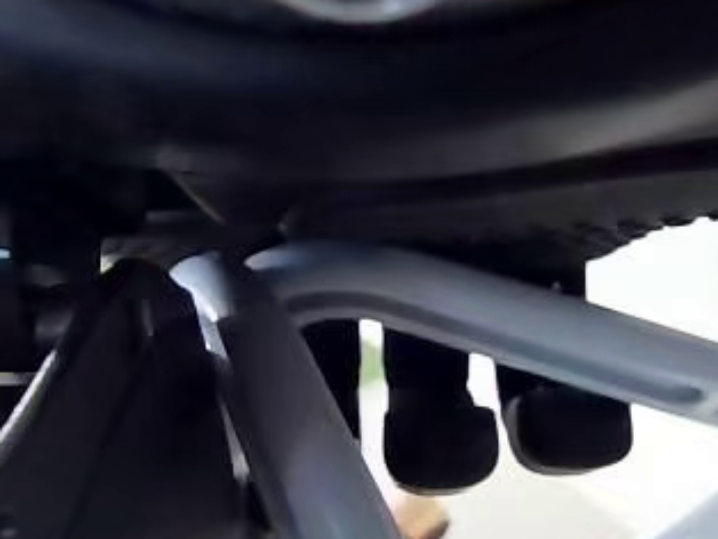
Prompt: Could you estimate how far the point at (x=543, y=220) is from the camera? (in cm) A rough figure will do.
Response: Estimated at 7 centimeters.

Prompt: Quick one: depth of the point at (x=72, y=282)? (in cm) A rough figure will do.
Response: Roughly 6 centimeters from the viewpoint.

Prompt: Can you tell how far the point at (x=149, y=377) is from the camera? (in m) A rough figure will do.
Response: I'd say 0.06 meters.

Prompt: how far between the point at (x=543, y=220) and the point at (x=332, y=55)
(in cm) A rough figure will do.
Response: Close to 3 centimeters.

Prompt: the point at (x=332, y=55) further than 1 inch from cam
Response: yes

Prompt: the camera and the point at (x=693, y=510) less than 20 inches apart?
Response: yes

